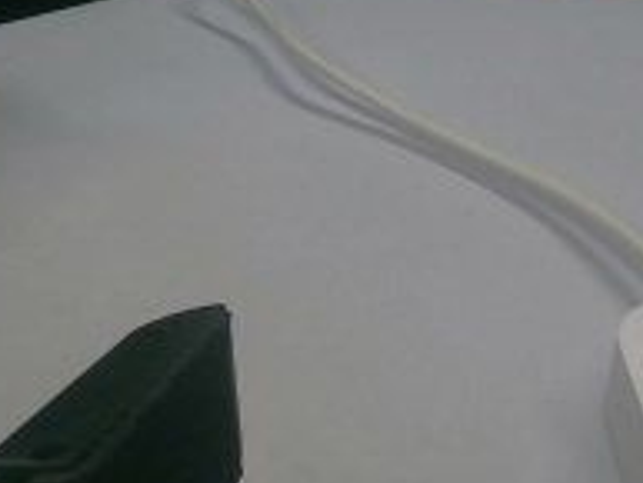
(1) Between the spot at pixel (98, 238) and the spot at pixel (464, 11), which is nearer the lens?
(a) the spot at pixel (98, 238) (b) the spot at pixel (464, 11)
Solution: (a)
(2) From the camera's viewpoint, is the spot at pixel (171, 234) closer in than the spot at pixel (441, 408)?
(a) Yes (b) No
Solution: (b)
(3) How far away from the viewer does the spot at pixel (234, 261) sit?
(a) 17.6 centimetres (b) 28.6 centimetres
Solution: (b)
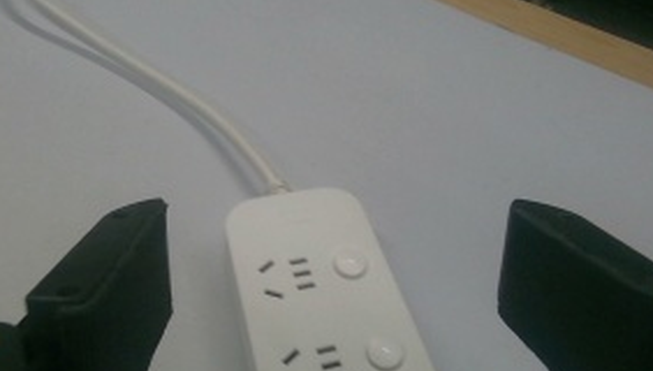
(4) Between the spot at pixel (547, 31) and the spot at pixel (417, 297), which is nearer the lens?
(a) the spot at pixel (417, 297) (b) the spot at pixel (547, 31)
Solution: (a)
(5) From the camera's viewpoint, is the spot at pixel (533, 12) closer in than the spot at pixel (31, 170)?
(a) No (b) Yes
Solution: (a)
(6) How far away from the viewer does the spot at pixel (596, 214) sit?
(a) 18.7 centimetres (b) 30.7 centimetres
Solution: (b)
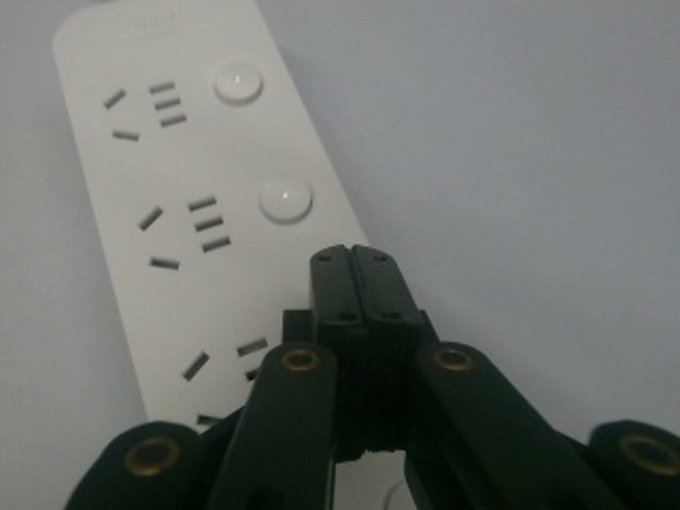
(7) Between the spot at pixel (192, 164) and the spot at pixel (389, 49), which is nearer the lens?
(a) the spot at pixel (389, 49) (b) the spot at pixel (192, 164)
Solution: (b)
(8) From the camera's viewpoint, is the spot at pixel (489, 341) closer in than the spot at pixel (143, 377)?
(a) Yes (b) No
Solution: (b)
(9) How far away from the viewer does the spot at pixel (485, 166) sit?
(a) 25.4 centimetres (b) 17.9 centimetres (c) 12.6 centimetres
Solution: (b)
